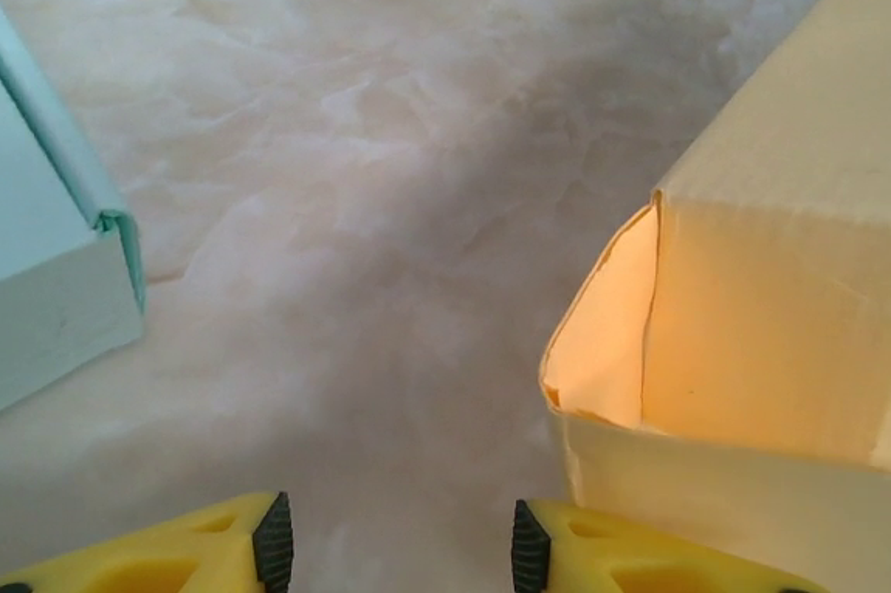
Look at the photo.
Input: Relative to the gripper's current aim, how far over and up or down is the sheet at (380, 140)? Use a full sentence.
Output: The offset is 0.8 centimeters to the left and 3.4 centimeters up.
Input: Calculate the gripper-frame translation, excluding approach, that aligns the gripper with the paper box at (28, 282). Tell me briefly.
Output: 6.4 centimeters to the left and 3.0 centimeters up.
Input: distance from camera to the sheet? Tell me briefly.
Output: About 19.3 centimeters from the camera.
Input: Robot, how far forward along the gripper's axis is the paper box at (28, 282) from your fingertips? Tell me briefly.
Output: It's 2.5 centimeters.
